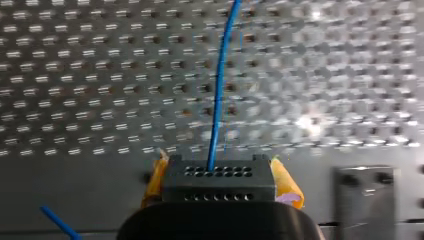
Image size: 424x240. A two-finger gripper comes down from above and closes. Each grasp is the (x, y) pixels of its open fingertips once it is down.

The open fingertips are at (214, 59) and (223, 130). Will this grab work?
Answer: Yes

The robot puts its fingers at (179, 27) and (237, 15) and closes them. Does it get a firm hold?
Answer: No

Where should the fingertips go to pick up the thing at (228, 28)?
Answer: [[185, 96], [247, 90]]

